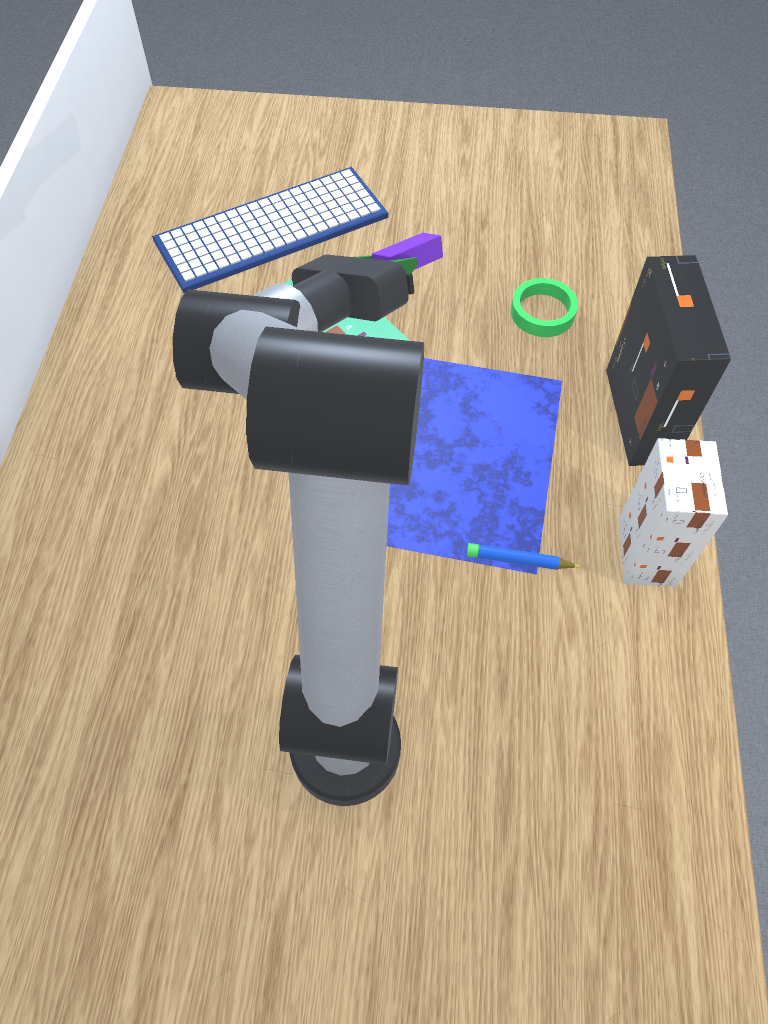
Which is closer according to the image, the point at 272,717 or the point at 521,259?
the point at 272,717

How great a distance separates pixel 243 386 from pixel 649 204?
3.344 feet

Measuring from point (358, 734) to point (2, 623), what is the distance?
51.1cm

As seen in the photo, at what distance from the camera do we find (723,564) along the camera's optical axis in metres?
1.88

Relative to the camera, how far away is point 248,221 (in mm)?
1350

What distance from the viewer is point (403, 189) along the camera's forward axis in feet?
4.63

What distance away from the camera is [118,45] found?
1397 millimetres

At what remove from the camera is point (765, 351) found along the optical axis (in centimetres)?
219.0

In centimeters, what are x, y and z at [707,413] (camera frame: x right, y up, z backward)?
(80.5, 24.5, -208.8)

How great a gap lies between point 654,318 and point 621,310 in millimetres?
275

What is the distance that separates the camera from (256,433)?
51.0 cm

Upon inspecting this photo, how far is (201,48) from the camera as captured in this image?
285.9cm

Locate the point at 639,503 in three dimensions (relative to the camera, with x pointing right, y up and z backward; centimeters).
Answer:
(30.4, 1.0, -99.7)

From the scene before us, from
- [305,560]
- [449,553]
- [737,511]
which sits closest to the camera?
[305,560]

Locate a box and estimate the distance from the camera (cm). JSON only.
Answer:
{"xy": [665, 355], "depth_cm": 98.3}

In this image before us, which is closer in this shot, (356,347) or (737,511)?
(356,347)

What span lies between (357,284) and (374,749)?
0.46 meters

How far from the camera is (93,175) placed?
134.3 centimetres

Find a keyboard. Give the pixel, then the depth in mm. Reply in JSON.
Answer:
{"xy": [268, 228], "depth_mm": 1339}
